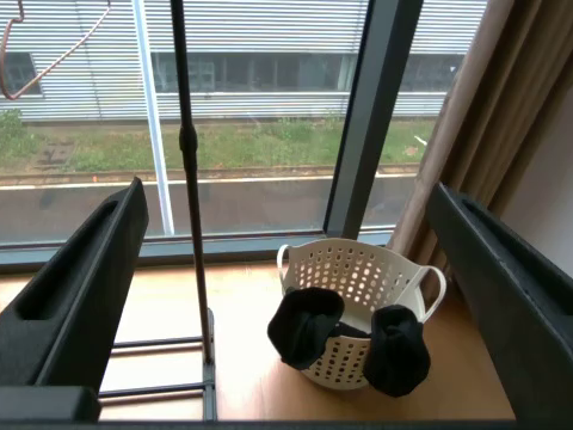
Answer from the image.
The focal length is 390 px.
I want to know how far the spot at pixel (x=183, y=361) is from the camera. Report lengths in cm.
116.1
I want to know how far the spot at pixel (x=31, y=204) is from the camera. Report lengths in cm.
131.4
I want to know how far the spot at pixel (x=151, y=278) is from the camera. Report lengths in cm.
137.7
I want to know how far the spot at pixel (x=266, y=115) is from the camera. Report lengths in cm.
130.0
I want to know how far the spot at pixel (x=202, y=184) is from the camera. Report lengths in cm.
141.9
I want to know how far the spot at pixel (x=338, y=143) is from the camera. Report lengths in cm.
143.9
